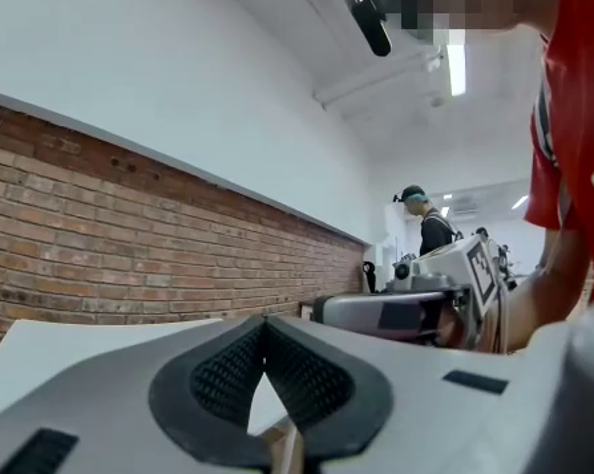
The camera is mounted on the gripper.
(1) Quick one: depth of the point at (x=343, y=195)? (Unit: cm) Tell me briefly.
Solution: The camera sees the point at (x=343, y=195) at a depth of 225 centimetres.
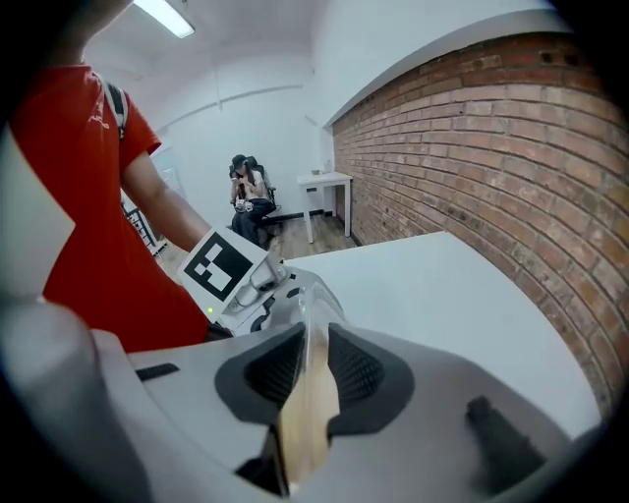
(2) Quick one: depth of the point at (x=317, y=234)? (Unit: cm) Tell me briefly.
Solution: The camera sees the point at (x=317, y=234) at a depth of 210 centimetres.
